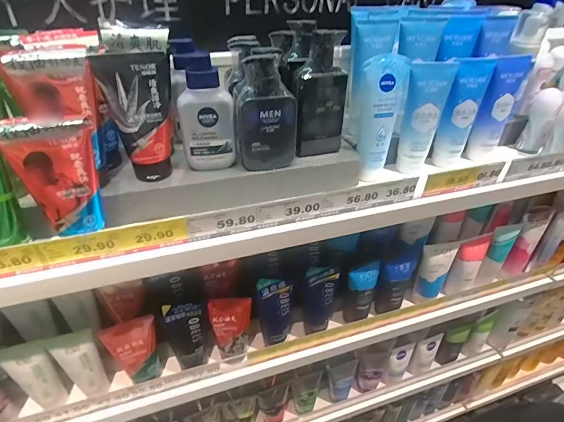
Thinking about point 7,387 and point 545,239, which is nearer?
point 7,387

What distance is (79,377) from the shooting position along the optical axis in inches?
20.28

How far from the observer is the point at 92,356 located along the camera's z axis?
1.667 ft

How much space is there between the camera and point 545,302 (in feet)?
2.93

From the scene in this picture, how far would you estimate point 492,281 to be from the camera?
0.75 m

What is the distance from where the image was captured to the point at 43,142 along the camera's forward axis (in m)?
0.33

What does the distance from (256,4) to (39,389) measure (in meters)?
0.66

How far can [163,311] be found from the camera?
512mm

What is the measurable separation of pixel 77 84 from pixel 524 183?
2.014 feet

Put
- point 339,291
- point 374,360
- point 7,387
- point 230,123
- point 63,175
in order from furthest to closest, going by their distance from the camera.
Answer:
point 374,360, point 339,291, point 7,387, point 230,123, point 63,175

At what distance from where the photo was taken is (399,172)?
554 millimetres

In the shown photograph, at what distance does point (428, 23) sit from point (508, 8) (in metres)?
0.17

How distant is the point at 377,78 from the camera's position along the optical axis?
1.487ft

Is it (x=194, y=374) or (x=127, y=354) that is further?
(x=194, y=374)

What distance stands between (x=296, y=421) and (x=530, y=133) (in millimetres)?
763

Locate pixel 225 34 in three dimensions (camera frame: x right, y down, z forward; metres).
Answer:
(-0.091, -0.288, 0.576)

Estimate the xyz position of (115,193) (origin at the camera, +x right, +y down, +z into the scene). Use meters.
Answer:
(-0.195, -0.020, 0.414)

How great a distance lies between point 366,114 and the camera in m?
0.47

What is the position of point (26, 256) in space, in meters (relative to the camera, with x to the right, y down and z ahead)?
(-0.263, 0.047, 0.363)

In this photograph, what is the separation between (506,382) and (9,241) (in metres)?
1.48

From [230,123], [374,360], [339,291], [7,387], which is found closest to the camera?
[230,123]

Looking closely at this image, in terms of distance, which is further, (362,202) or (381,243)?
(381,243)

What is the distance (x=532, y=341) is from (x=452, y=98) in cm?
89.3
